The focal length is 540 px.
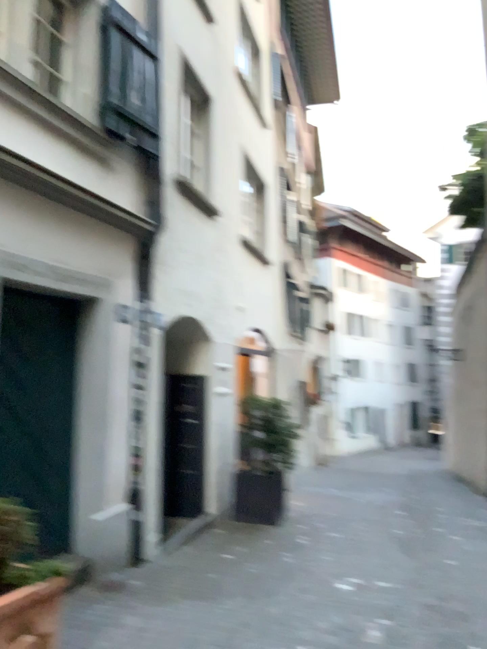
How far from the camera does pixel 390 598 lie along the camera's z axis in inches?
156

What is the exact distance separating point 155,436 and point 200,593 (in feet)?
4.48

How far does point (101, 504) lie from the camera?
4.35 metres

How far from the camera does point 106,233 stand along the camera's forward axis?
438cm

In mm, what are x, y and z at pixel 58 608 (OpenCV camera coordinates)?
(-888, 1404, 2627)

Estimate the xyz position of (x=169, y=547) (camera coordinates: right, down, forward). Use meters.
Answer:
(-0.65, 2.08, 4.91)

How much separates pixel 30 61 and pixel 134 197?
4.22 ft

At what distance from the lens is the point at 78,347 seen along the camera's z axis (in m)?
4.30

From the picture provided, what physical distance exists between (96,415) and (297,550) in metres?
2.21

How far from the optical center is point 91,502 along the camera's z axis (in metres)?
4.28

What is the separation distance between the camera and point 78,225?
403 cm

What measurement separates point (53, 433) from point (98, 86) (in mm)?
2741

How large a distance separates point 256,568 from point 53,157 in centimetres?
356

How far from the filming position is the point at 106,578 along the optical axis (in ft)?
13.7

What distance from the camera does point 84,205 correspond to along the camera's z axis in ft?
13.1

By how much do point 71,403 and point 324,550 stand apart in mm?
2627

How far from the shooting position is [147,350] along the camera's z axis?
4.79 m

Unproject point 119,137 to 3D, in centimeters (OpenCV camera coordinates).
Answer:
(-102, -149, 450)
